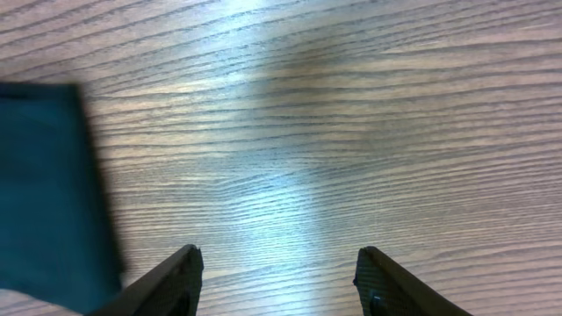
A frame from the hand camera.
Operator: Robot, how far forward along the tool axis is the black fabric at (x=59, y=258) from your fingertips? In meters, please. Just the number.
Robot: 0.116
Operator: The black fabric is on the left or the right of the end effector?
Robot: left
